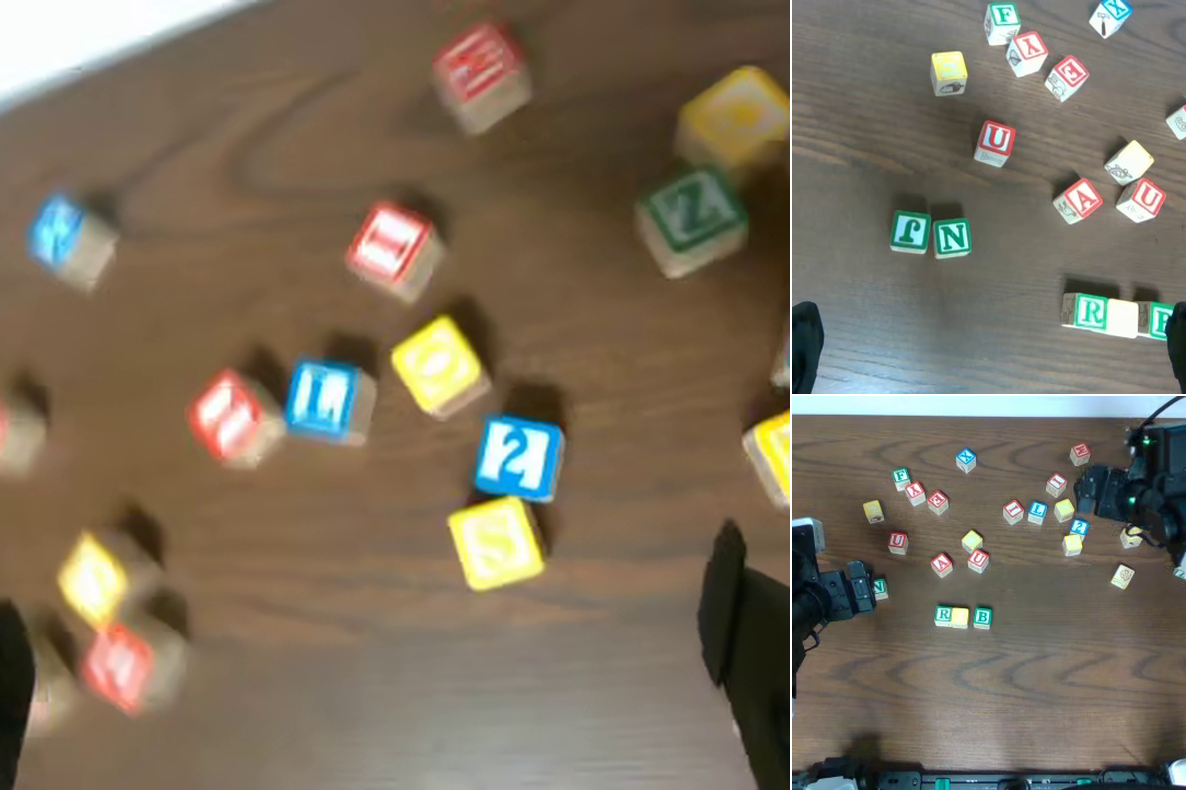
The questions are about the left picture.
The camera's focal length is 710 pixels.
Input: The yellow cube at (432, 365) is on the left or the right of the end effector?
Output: Should be right.
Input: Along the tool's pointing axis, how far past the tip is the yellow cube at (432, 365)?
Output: The yellow cube at (432, 365) is 20.7cm ahead.
